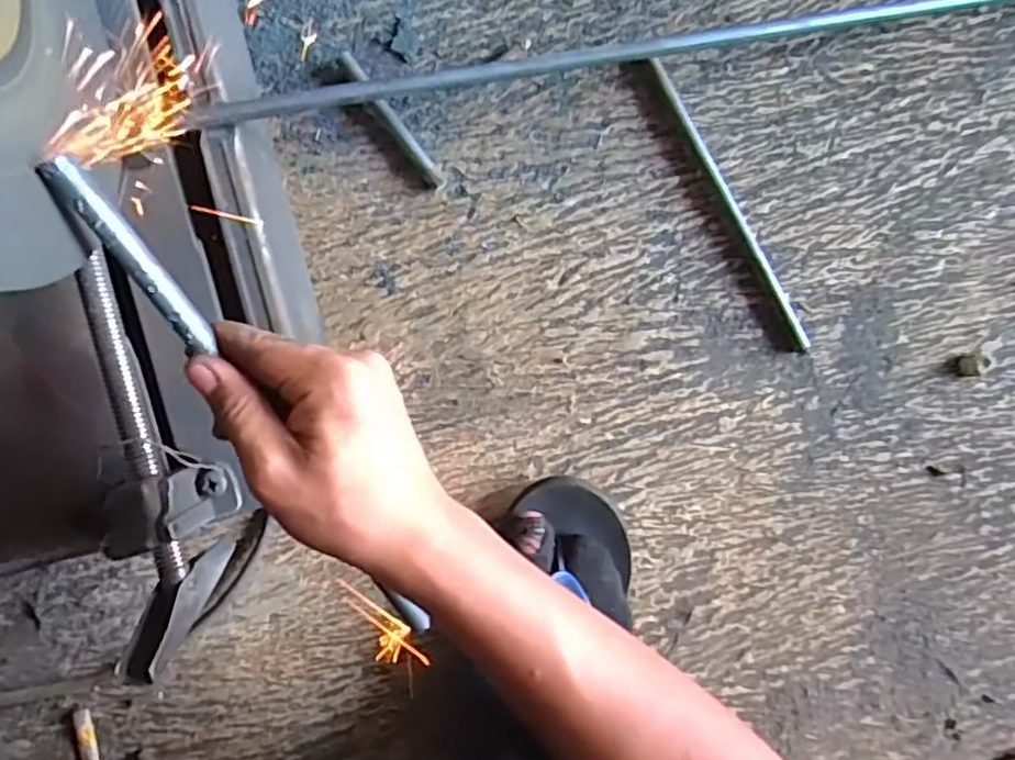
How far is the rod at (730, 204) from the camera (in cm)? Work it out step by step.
Opposite edges: (653, 58), (807, 351)
Physical span ≈ 24.8 cm
Span in pixels = sqrt((807 - 653)^2 + (351 - 58)^2) = 331 px
Focal length ≈ 690 px
Distance = focal length * physical span / span in pixels = 690 * 24.8 / 331 = 51.7 cm
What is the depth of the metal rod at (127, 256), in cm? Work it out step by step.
Opposite edges: (47, 160), (218, 354)
Physical span ≈ 10.0 cm
Span in pixels = sqrt((218 - 47)^2 + (354 - 160)^2) = 259 px
Distance = focal length * physical span / span in pixels = 690 * 10.0 / 259 = 26.6 cm
